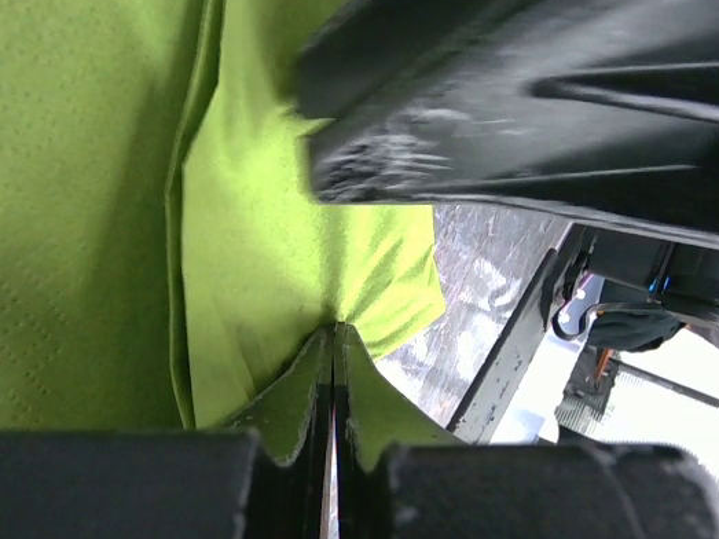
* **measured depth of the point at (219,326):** 0.111 m.
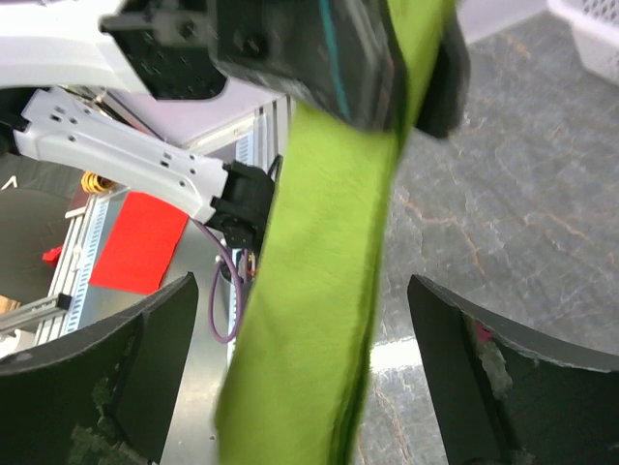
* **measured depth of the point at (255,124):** 0.713 m.
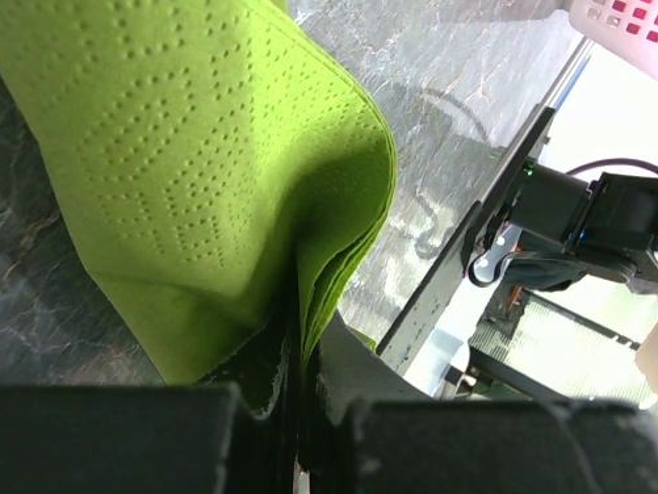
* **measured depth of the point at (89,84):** 0.064 m.
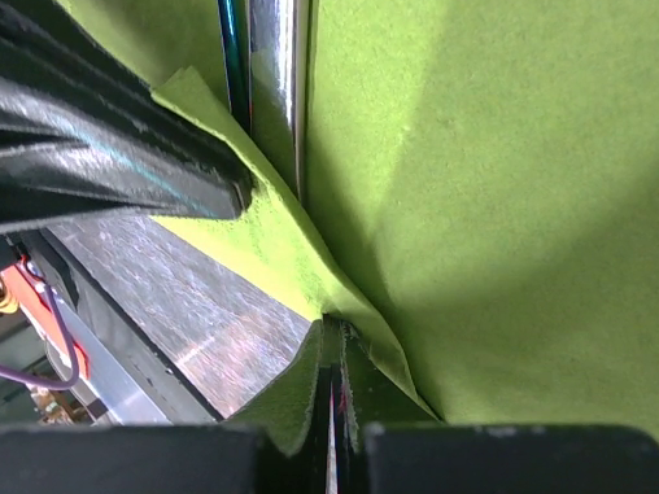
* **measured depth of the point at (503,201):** 0.088 m.
